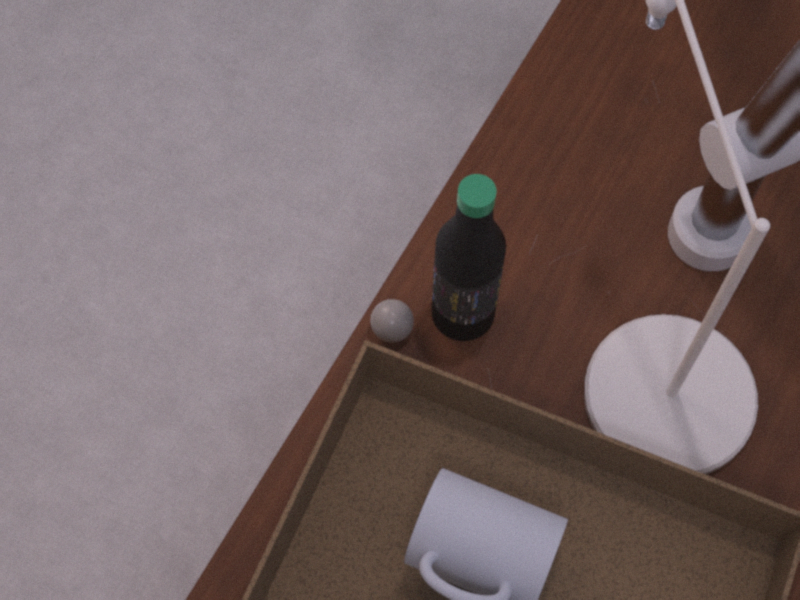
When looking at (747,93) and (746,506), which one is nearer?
(746,506)

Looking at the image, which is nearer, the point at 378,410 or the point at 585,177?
the point at 378,410

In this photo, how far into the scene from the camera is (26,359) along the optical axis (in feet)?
7.06

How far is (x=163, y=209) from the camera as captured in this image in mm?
2270

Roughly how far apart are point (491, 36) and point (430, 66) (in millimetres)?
131

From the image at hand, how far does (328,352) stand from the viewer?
216.0 cm

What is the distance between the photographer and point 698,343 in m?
1.07

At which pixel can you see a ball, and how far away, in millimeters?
(392, 320), 1189 millimeters

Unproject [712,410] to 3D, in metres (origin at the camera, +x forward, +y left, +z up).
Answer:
(1.180, -0.281, -0.099)

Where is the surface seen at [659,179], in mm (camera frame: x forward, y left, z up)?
(1296, -256, 119)

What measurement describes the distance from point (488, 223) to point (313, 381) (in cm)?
112.3

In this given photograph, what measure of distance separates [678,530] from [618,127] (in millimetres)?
414

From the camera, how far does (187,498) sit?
2.06m

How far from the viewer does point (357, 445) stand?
3.860ft

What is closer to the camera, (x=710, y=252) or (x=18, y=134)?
(x=710, y=252)

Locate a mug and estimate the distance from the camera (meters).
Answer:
[482, 542], 1.056 meters

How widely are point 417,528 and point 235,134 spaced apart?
54.79 inches

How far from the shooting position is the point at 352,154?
231.8 centimetres

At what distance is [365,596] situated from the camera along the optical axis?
1.12 metres
